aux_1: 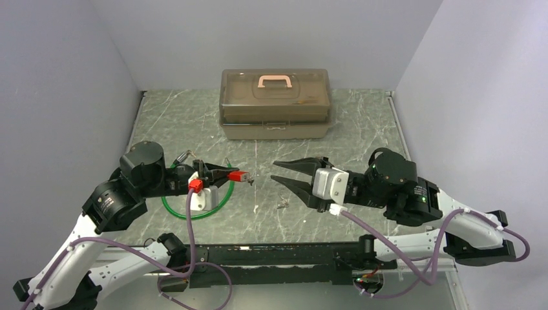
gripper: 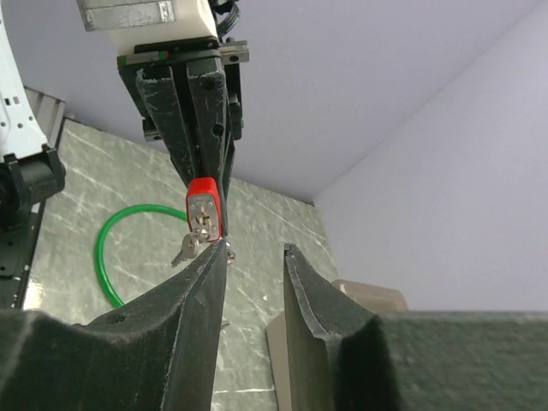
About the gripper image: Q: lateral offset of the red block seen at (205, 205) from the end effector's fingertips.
Something like 0.032 metres left.
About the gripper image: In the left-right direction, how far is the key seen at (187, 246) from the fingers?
For the key seen at (187, 246): 0.041 metres left.
